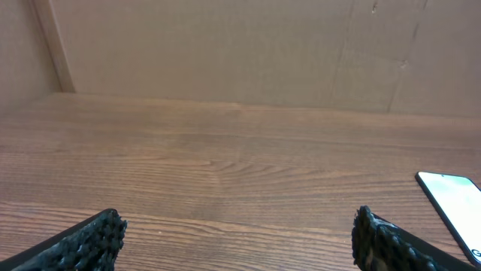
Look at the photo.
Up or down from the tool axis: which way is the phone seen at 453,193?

down

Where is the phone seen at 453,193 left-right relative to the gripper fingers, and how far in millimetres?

300 millimeters right

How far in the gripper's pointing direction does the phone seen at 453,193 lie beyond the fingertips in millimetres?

~201 millimeters

